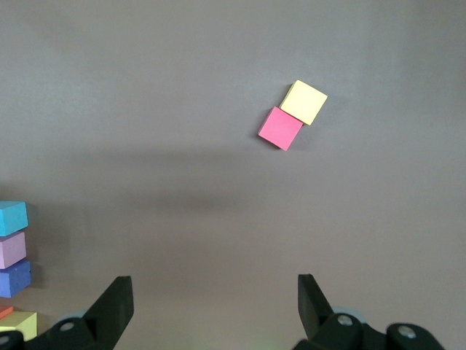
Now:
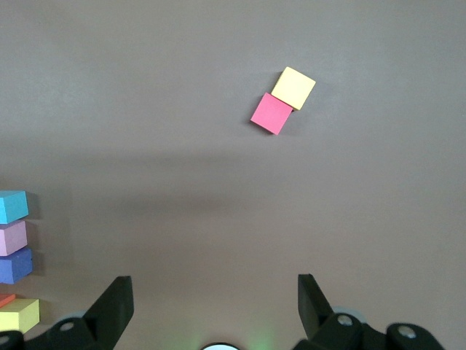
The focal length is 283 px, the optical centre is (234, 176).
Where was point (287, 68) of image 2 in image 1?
[297, 81]
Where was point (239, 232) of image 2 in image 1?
[244, 249]
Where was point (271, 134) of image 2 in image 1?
[280, 149]
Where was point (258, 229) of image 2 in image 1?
[263, 246]
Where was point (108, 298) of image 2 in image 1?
on the gripper
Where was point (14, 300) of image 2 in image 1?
[12, 313]
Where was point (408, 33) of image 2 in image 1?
[425, 46]
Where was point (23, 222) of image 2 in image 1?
[23, 233]
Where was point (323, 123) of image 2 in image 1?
[334, 138]
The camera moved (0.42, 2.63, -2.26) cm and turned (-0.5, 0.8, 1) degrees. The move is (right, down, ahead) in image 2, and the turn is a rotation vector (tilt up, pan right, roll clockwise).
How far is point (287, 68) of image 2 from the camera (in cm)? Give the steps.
Same point in image 1: (297, 81)
Lens distortion: small
Corrected for the turn = (297, 81) rotated by (0.5, -0.8, -1) degrees = (291, 77)
Parallax in y = 77 − 68 = 9 px, too small to triangulate
Depth ≈ 51.4 cm
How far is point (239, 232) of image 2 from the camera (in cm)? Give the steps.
Same point in image 1: (244, 249)
Lens distortion: small
Corrected for the turn = (244, 249) rotated by (0.5, -0.8, -1) degrees = (241, 246)
Parallax in y = 246 − 232 = 14 px
Pixels from centre = 246 − 176 = 70 px
Depth = (focal length × move down − pixels from centre × move ahead) ÷ parallax = (283 × 2.63 − 70 × (-2.26)) ÷ 14 = (744.29 − (-158.2)) ÷ 14 = 902.49 ÷ 14 = 64.5 cm
